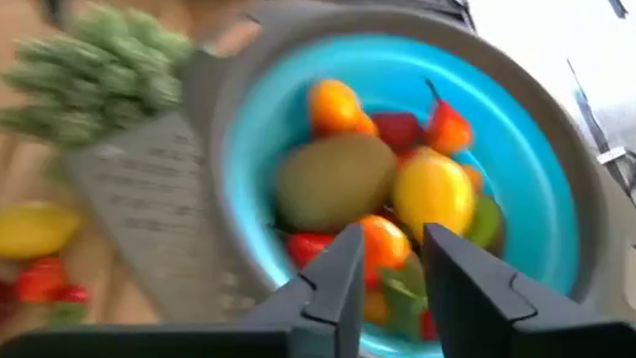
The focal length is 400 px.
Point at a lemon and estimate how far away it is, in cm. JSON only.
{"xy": [30, 230], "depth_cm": 28.1}
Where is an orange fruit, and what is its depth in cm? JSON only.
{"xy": [335, 107], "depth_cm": 22.1}
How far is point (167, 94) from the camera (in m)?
0.254
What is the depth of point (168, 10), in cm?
46.4
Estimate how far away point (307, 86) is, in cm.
22.3
